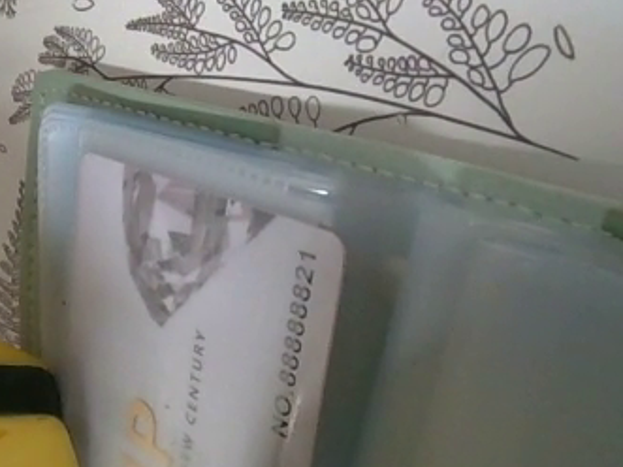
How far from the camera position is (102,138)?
11.7cm

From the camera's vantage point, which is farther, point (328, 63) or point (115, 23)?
point (115, 23)

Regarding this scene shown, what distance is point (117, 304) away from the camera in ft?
0.376

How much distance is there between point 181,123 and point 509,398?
6.4 cm

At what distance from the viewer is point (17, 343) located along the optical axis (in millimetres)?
153

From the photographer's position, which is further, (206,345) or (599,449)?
(206,345)

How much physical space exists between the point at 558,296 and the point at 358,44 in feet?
0.135

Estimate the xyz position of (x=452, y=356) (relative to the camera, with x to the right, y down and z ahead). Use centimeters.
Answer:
(1.5, 1.4, 8.4)

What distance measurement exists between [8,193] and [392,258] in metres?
0.098

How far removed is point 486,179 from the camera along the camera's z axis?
0.282 feet

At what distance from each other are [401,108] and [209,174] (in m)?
0.026

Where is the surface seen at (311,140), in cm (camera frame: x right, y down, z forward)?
(0.0, -1.2, 10.0)

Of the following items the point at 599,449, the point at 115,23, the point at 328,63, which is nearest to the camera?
the point at 599,449

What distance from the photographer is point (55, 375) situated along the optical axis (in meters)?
0.135

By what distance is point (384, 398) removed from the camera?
0.091 meters

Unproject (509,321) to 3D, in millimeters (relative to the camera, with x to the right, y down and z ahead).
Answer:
(20, 9, 80)

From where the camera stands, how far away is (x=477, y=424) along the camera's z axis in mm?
84

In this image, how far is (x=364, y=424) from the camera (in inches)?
3.66

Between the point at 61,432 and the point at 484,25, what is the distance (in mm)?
87

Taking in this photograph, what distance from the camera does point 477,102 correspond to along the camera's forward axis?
3.48 inches

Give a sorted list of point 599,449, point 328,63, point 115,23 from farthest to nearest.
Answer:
1. point 115,23
2. point 328,63
3. point 599,449

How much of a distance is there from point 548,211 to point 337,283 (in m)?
0.024

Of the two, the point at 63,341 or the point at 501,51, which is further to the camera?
the point at 63,341
